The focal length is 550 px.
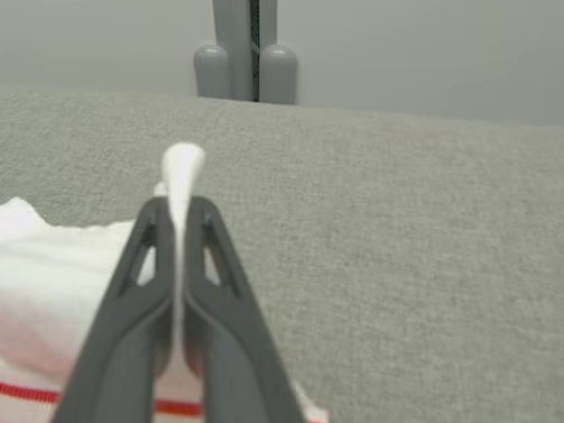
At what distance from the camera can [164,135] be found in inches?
10.75

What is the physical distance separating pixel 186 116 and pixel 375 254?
132 mm

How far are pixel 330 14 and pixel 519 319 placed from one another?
409 millimetres

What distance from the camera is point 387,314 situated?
0.19 meters

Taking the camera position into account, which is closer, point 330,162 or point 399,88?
point 330,162

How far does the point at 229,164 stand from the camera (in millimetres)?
252

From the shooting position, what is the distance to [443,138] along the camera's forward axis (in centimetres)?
28.2

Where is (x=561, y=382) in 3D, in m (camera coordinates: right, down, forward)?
(0.083, 0.051, 0.181)

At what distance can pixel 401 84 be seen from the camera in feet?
1.91

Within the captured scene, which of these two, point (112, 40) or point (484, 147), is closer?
point (484, 147)

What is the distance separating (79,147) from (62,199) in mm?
42

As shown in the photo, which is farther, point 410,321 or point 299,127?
point 299,127

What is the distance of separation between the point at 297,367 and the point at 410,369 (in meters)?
0.04

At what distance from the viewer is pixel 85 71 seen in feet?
2.02

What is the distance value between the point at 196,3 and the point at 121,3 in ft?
0.27

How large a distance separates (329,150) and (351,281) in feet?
0.27

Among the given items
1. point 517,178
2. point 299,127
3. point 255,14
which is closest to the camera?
point 517,178

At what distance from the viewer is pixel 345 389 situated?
0.570 ft

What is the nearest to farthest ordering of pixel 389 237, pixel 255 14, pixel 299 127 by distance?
1. pixel 389 237
2. pixel 299 127
3. pixel 255 14

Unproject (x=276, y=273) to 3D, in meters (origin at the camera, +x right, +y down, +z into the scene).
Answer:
(-0.003, 0.022, 0.204)

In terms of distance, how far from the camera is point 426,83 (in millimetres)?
576

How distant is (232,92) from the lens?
60.0 centimetres

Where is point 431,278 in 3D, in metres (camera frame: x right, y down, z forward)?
(0.052, 0.023, 0.208)
